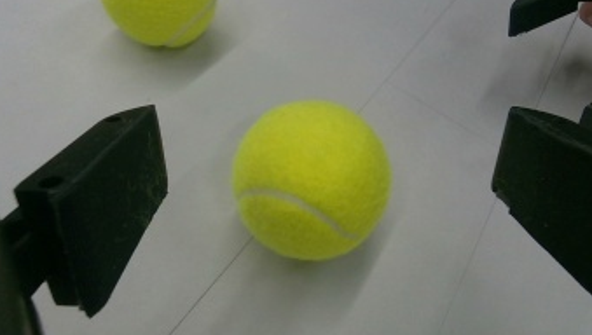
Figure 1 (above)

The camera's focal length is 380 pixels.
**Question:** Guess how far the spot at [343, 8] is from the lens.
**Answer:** 28.7 cm

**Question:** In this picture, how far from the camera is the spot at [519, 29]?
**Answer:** 23.3 cm

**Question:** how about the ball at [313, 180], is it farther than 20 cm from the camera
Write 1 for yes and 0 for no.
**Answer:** 0

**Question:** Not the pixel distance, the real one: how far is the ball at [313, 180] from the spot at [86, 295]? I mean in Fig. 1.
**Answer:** 7.7 cm

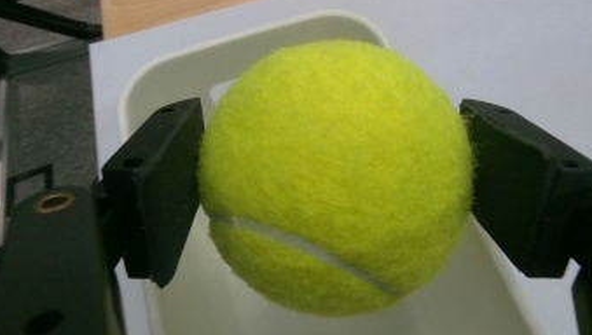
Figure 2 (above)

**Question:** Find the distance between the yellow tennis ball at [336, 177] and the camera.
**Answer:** 7.8 cm

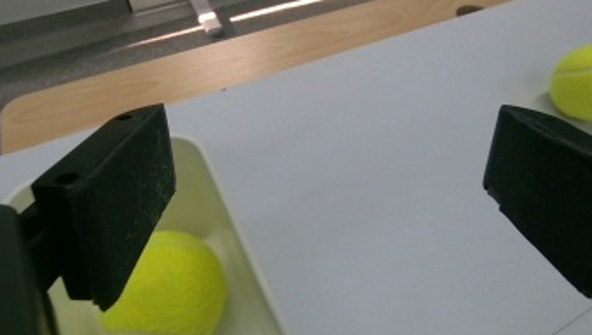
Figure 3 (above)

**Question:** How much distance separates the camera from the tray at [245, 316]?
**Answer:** 23.4 cm

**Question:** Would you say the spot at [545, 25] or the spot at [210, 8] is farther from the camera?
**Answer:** the spot at [210, 8]

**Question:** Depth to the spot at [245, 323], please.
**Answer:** 23.2 cm

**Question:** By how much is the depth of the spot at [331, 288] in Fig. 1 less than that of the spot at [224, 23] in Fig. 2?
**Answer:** 10.3 cm

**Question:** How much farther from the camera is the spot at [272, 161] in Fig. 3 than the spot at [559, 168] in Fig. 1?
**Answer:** 23.7 cm

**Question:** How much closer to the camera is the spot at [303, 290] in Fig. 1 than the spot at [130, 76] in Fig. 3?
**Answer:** 23.7 cm

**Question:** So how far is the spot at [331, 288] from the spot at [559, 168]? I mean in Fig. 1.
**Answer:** 11.5 cm

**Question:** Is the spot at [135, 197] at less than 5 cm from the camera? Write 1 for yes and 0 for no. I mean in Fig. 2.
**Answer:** 0

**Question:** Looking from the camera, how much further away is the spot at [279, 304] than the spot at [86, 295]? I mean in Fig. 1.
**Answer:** 9.3 cm

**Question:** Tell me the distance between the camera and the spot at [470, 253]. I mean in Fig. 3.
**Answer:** 25.9 cm

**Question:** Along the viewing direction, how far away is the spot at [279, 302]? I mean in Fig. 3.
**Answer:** 24.3 cm

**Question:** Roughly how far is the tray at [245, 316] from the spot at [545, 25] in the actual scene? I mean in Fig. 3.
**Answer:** 46.5 cm

